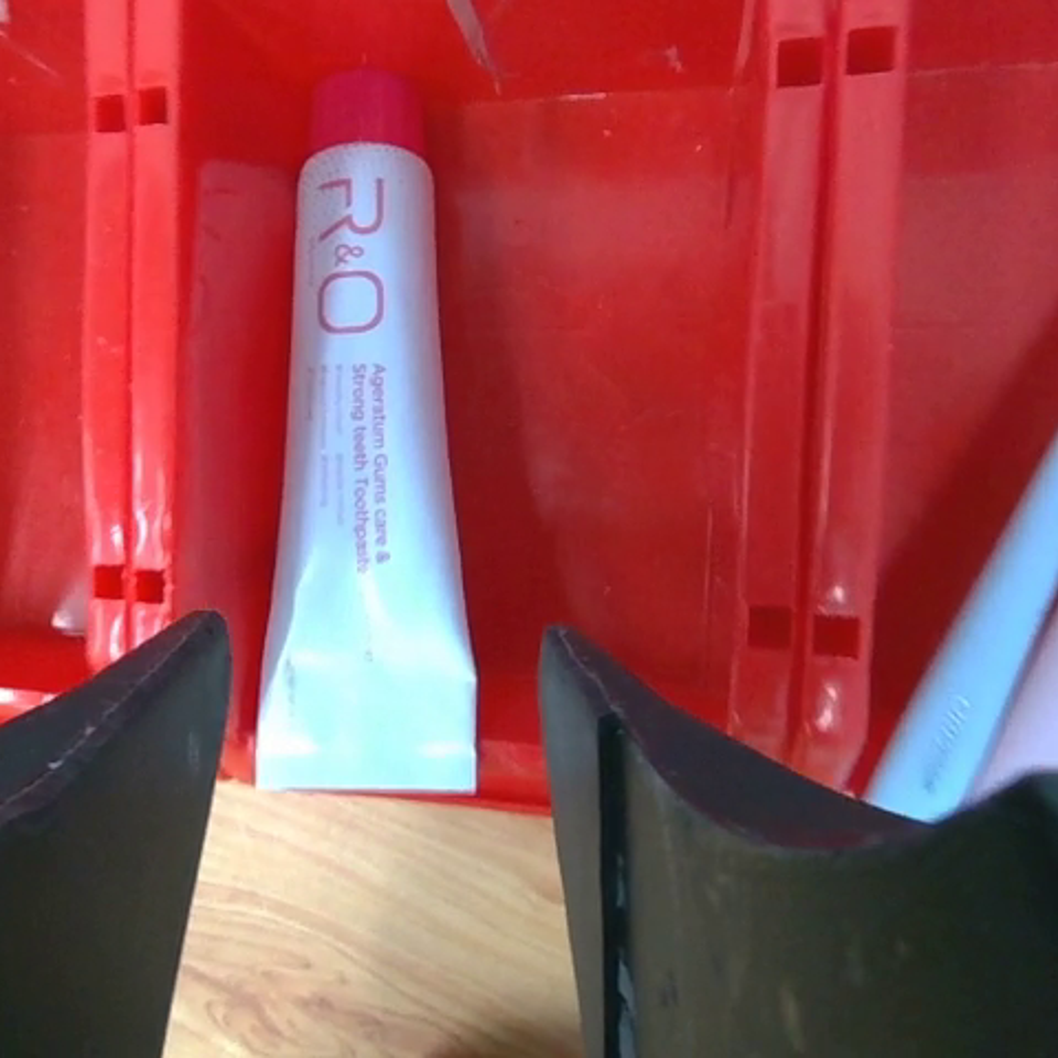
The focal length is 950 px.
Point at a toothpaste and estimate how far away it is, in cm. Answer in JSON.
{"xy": [366, 695], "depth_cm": 20.4}
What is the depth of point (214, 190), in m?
0.19
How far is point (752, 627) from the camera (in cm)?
15.1
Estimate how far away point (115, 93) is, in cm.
17.4
